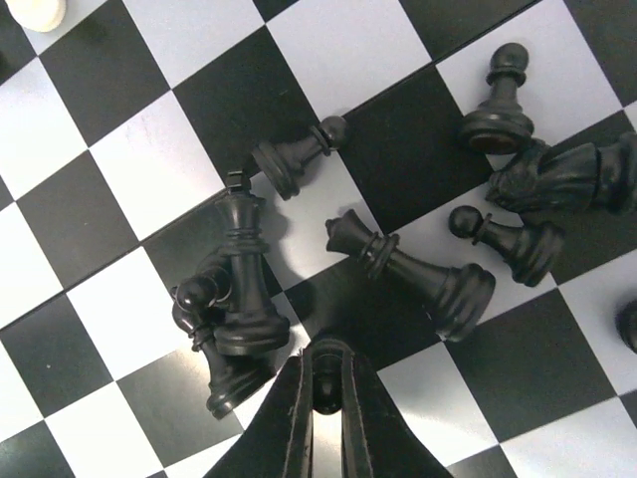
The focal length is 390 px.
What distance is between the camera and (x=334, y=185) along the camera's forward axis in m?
0.103

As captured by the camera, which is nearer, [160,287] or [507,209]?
[507,209]

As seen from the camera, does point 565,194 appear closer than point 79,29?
Yes

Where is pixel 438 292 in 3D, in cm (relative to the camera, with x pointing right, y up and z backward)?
(2.8, -1.2, -8.7)

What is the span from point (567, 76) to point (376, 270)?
0.065 m

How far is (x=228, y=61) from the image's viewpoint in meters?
0.105

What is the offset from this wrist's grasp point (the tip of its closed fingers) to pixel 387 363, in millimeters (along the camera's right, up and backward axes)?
(17, 0, -10)

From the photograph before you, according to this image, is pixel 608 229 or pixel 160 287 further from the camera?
pixel 160 287

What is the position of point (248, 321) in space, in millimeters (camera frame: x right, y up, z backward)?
(-16, -20, -94)

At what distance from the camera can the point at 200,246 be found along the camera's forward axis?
111 millimetres

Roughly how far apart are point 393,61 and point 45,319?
0.130 meters

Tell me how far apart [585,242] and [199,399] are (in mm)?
113

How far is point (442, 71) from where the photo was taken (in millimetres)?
96

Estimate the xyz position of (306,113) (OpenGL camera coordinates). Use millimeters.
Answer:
(-2, 33, -103)

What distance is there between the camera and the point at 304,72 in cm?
10.2

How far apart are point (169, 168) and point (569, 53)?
10.6 centimetres

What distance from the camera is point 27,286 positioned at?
0.404 feet

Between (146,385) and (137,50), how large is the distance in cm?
9.9

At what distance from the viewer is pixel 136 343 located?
11.8cm

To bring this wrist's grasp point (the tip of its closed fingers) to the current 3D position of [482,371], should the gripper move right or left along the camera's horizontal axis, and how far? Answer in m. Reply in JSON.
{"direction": "right", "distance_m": 0.041}

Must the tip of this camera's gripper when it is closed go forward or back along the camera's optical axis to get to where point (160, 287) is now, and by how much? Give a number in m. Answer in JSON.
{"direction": "forward", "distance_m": 0.019}

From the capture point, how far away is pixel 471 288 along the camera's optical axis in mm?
84

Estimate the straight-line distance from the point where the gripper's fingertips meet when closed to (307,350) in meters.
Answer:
0.009

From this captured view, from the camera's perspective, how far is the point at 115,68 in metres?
0.110

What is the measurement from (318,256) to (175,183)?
46 millimetres
